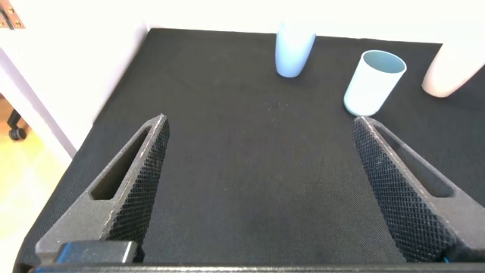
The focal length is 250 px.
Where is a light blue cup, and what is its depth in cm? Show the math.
Pixel: (294, 52)
Opposite edges: (287, 76), (298, 24)
Size in pixels = √((298 − 287)² + (76 − 24)²) = 53 px
Real size ≈ 10.7 cm
Distance = focal length × real size ÷ size in pixels = 250 × 10.7 ÷ 53 = 50.5 cm
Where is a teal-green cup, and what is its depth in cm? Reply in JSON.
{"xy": [373, 82], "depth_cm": 38.9}
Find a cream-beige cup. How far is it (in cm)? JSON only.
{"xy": [453, 76], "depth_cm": 45.5}
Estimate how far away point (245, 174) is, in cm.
35.5
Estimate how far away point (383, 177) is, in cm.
9.4
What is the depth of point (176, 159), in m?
0.37
